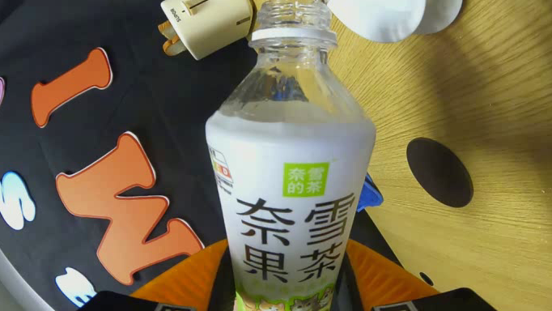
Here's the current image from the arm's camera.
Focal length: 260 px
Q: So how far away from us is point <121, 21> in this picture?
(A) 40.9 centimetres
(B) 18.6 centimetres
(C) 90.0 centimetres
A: A
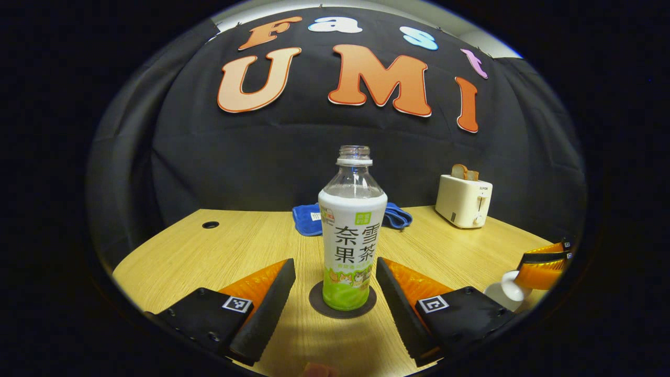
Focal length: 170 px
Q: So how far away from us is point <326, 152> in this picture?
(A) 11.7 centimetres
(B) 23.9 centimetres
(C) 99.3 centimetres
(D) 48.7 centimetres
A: D
